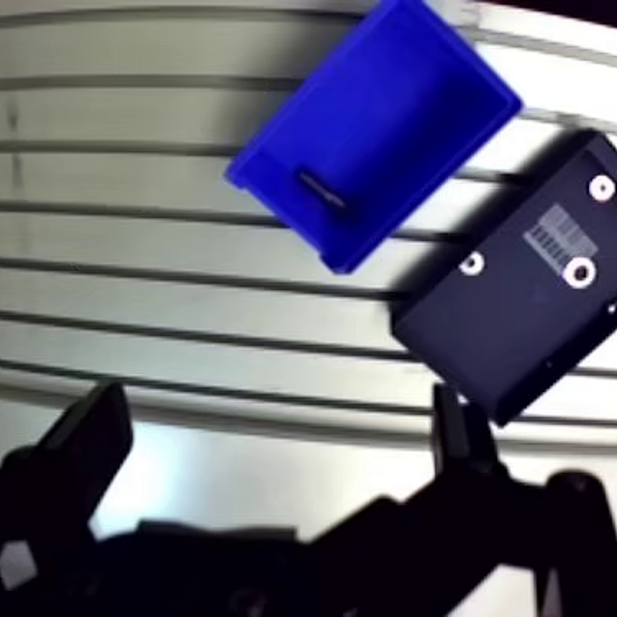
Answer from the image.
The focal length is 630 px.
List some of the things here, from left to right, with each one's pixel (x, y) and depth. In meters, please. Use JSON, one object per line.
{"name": "blue plastic bin", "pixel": [402, 102], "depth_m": 0.415}
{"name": "white metal ring", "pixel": [580, 273], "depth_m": 0.461}
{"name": "white metal ring", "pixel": [603, 187], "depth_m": 0.434}

